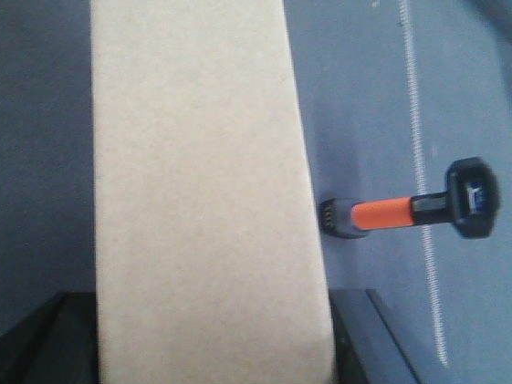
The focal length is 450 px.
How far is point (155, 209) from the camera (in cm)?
8.8
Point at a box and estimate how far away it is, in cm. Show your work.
Pixel: (203, 222)
Endpoints: (96, 216), (314, 207)
Size in the image = √((314 − 96)² + (216 − 207)²) = 218 px
Real size ≈ 4.3 cm
Distance from the camera = focal length × real size ÷ size in the image = 450 × 4.3 ÷ 218 = 8.9 cm
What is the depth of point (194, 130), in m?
0.092
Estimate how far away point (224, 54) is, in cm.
9.6
